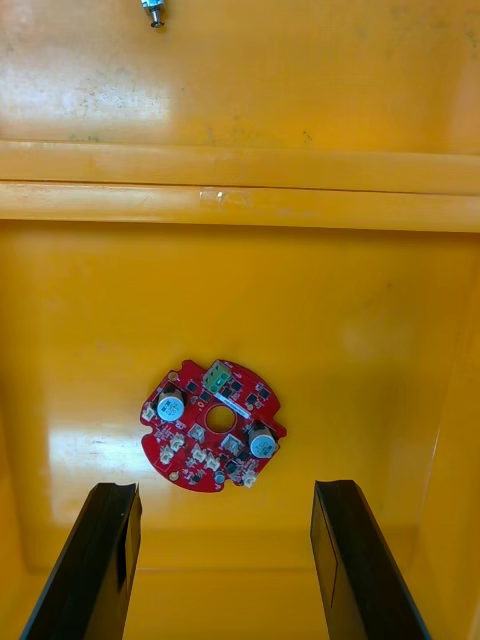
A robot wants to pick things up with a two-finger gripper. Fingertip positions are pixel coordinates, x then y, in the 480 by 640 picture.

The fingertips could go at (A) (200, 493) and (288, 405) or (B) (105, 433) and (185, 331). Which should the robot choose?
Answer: A

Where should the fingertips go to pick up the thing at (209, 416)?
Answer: [[198, 497], [287, 413]]

